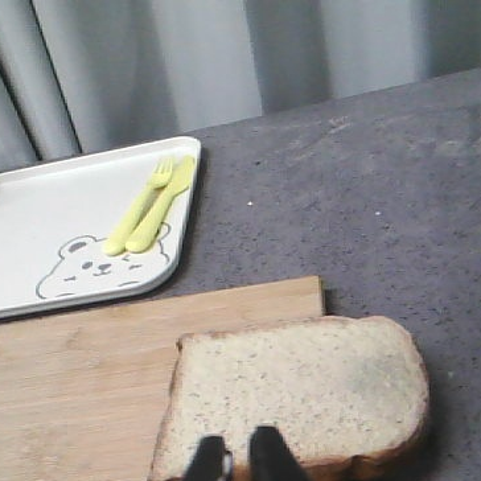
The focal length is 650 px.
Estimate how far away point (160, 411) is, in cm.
36.9
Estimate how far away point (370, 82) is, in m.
0.723
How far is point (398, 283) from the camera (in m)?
0.432
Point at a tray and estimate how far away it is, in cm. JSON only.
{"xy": [17, 254], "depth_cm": 58.9}
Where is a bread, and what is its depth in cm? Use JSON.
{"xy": [337, 382], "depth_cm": 32.9}
